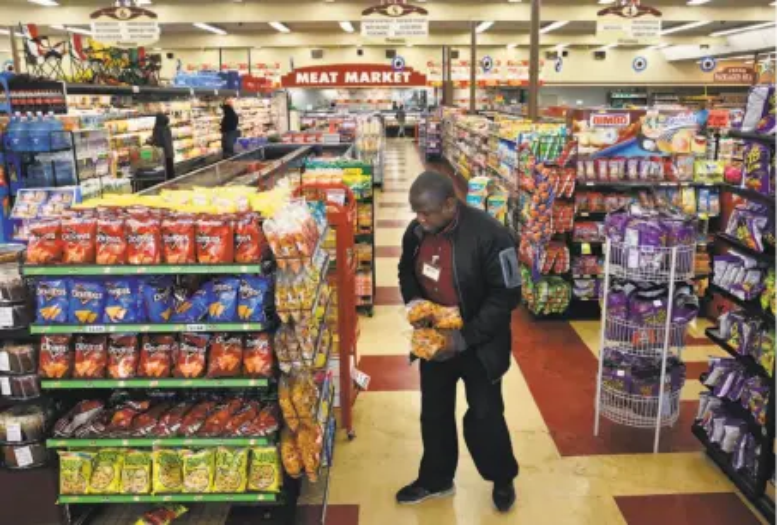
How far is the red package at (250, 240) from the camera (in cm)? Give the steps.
Opposite edges: (250, 212), (250, 263)
True span ≈ 21.9 cm
Span in pixels = 263 - 212 = 51 px
Focal length ≈ 660 px
Distance from the camera = focal length * true span / span in pixels = 660 * 21.9 / 51 = 283.4 cm
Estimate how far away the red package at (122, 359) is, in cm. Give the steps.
Opposite edges: (122, 333), (122, 379)
True span ≈ 20.4 cm
Span in pixels = 379 - 333 = 46 px
Distance from the camera = focal length * true span / span in pixels = 660 * 20.4 / 46 = 292.7 cm
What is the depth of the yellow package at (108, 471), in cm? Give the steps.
Opposite edges: (105, 448), (105, 494)
True span ≈ 21.2 cm
Span in pixels = 494 - 448 = 46 px
Distance from the camera = focal length * true span / span in pixels = 660 * 21.2 / 46 = 304.2 cm
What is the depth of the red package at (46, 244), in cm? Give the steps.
Opposite edges: (43, 220), (43, 264)
True span ≈ 19.5 cm
Span in pixels = 264 - 220 = 44 px
Distance from the camera = focal length * true span / span in pixels = 660 * 19.5 / 44 = 292.5 cm
